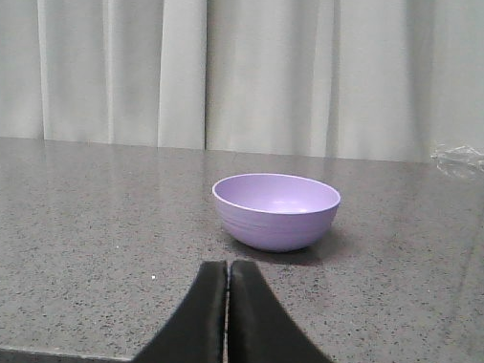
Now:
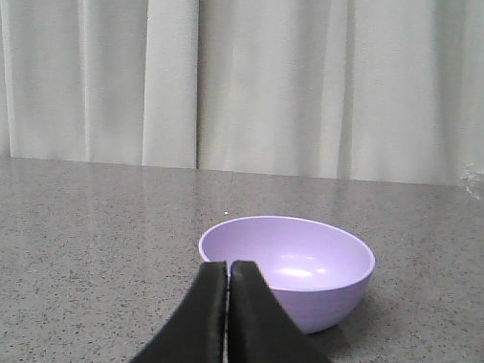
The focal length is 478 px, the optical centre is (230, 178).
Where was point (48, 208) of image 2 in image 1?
[85, 176]
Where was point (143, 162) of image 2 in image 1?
[159, 144]
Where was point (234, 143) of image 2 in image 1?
[237, 128]
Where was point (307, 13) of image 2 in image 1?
[299, 16]
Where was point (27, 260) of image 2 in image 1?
[77, 209]
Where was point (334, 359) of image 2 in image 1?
[309, 266]
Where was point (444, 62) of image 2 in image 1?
[415, 57]
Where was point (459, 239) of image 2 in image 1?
[419, 199]
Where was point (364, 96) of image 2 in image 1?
[348, 87]
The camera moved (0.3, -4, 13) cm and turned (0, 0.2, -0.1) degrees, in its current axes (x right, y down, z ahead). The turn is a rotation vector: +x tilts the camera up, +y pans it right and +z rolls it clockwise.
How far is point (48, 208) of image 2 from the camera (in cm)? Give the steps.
In image 1: (85, 176)
Lens distortion: small
Corrected for the turn = (85, 176) rotated by (0, -0.2, 0.1) degrees = (83, 176)
Disparity in x = 83 - 48 = 35 px
Pixels from centre = 83 - 230 = -147 px
Depth = (focal length * move right - pixels from centre * move ahead) / disparity = (478 * 0.3 - (-147) * 13) / 35 = (143.4 - (-1911)) / 35 = 2054.4 / 35 = 58.7 cm
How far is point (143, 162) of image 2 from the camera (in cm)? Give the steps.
In image 1: (159, 144)
Lens distortion: small
Corrected for the turn = (159, 144) rotated by (0, -0.2, 0.1) degrees = (157, 144)
Disparity in y = 144 - 162 = -18 px
Pixels from centre = 144 - 178 = -34 px
Depth = (focal length * move down - pixels from centre * move ahead) / disparity = (478 * (-4) - (-34) * 13) / (-18) = (-1912 - (-442)) / (-18) = -1470 / (-18) = 81.7 cm
